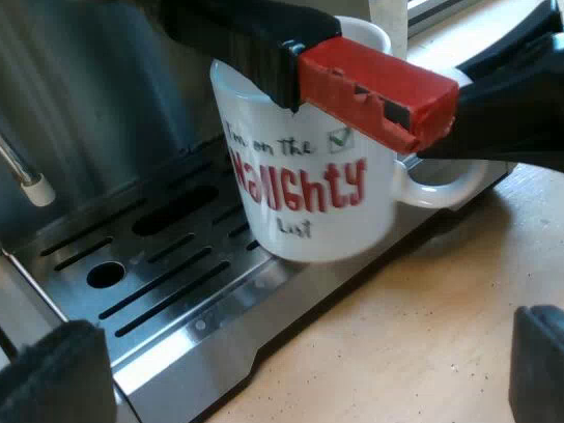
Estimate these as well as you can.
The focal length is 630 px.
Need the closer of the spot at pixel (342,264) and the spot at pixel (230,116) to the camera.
spot at pixel (230,116)
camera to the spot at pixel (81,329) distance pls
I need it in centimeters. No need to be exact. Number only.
11
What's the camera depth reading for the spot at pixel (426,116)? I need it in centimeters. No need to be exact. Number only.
17
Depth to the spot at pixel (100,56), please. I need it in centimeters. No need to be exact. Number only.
34
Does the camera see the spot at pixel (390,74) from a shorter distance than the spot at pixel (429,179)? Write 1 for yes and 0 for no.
1
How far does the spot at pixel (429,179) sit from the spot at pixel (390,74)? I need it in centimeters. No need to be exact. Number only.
20
